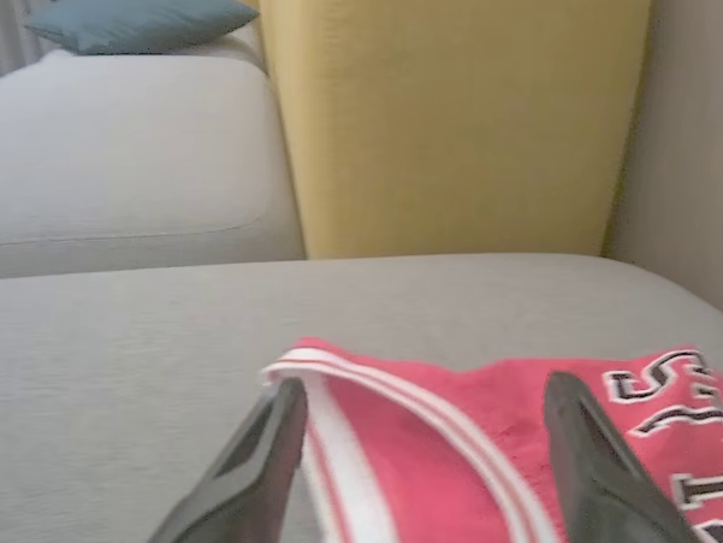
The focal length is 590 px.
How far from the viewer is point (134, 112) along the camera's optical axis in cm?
93.2

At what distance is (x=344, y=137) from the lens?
536mm

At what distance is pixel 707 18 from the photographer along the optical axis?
18.81 inches

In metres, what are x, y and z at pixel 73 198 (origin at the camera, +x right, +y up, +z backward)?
(-0.282, 0.070, -0.622)

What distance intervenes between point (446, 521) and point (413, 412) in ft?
0.140

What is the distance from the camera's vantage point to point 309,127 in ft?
1.862

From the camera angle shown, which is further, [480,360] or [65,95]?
[65,95]

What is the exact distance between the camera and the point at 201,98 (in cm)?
106.2

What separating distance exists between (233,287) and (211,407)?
13.3 cm

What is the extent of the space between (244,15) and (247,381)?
1.611 metres

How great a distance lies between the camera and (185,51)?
1.653 m

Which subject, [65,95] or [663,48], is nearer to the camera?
[663,48]

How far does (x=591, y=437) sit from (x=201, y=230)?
56.5 cm

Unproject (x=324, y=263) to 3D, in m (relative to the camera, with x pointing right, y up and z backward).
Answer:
(-0.026, 0.005, -0.437)

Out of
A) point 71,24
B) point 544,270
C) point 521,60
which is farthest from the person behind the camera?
point 71,24

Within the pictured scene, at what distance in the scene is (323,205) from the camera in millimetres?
587

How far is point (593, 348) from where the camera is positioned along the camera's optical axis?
1.069 ft

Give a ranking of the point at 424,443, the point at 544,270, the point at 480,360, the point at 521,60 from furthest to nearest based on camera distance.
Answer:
the point at 521,60
the point at 544,270
the point at 480,360
the point at 424,443

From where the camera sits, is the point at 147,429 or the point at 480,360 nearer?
the point at 147,429

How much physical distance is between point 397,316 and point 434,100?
0.237 m

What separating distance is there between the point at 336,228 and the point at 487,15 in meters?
0.223

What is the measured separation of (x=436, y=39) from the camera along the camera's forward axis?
0.496 m

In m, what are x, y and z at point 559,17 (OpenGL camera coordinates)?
(0.164, 0.208, -0.501)
